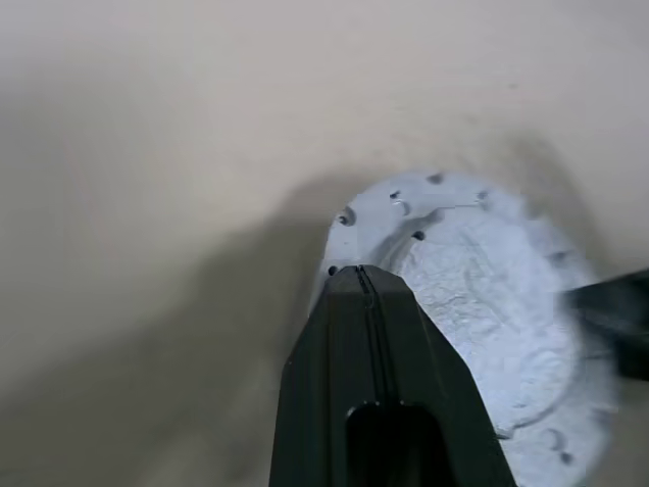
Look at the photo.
The pale grey lid at <478, 293> sits 115 millimetres from the camera.
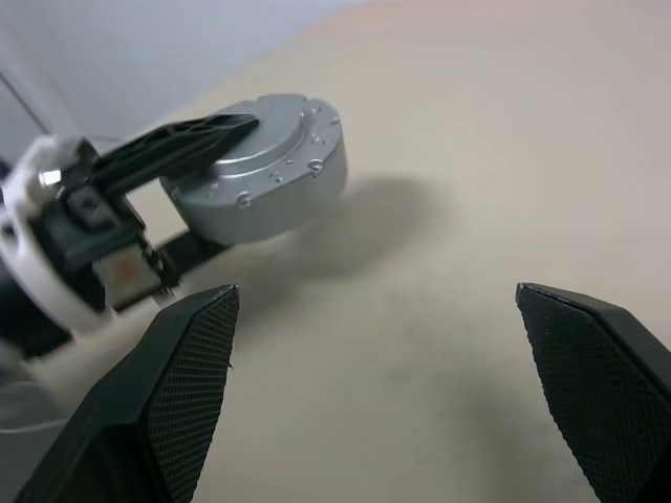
The lid at <263, 136> sits 179 millimetres from the camera.
